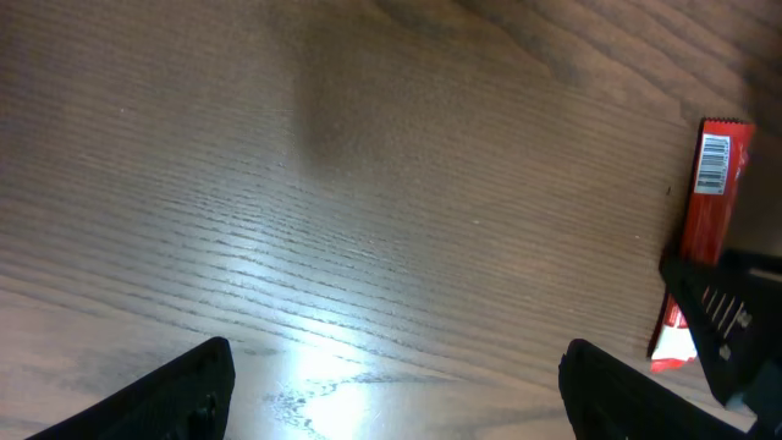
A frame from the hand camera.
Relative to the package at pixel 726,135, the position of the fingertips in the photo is lower.
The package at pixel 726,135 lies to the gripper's right.
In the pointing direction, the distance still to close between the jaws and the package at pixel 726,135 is 6.0 inches.
